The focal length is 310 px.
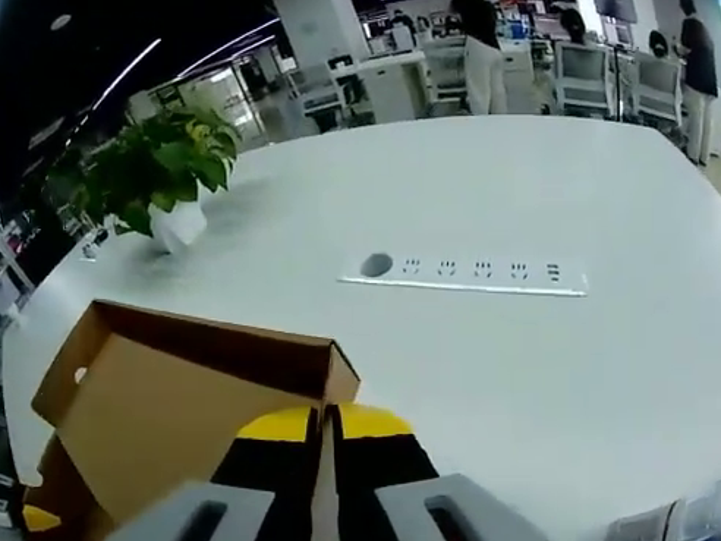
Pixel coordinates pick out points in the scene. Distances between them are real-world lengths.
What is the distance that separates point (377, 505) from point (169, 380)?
0.21 metres

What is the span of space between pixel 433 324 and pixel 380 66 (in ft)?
9.34

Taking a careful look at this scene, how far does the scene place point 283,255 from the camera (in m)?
0.47

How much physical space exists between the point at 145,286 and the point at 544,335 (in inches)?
26.57

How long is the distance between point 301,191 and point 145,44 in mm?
5533

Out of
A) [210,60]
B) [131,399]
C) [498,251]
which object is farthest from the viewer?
[210,60]

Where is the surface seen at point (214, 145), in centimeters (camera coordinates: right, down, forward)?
(-27.9, -24.6, 52.0)

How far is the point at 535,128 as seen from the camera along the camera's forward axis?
59.9 cm

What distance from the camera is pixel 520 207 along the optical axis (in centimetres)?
40.3

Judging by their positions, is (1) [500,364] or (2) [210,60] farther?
(2) [210,60]

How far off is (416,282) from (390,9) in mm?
5699

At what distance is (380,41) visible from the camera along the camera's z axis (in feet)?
13.31

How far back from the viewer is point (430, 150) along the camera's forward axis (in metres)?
0.62

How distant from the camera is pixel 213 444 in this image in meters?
0.15

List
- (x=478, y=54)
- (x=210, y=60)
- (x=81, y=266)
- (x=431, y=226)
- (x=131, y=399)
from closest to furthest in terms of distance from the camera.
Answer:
(x=131, y=399) → (x=431, y=226) → (x=81, y=266) → (x=478, y=54) → (x=210, y=60)

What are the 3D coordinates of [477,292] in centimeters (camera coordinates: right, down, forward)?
(12.7, 2.4, 32.0)

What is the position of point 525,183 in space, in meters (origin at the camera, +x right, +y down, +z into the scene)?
(0.275, -0.140, 0.444)

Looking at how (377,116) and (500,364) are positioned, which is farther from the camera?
(377,116)

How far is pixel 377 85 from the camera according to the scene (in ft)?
8.33

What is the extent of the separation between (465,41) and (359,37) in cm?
320.8

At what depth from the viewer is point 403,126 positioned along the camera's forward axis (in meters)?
0.78

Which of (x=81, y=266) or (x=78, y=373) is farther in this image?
(x=81, y=266)

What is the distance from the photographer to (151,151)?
16.38 inches
